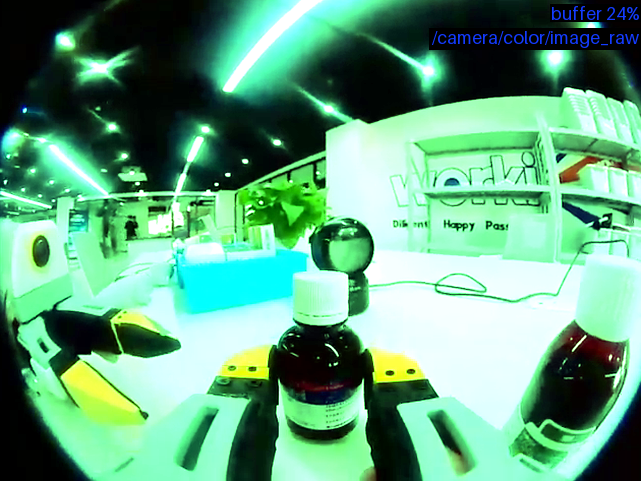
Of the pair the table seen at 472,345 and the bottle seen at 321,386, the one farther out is the table.
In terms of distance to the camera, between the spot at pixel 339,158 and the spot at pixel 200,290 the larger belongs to the spot at pixel 339,158.
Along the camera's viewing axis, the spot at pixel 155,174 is 463 centimetres out.
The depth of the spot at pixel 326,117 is 308 centimetres.
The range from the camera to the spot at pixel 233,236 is 64 centimetres.
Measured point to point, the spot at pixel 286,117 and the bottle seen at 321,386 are 370 centimetres apart.
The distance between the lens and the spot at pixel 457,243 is 213 centimetres.
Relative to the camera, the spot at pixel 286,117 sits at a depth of 309 centimetres.
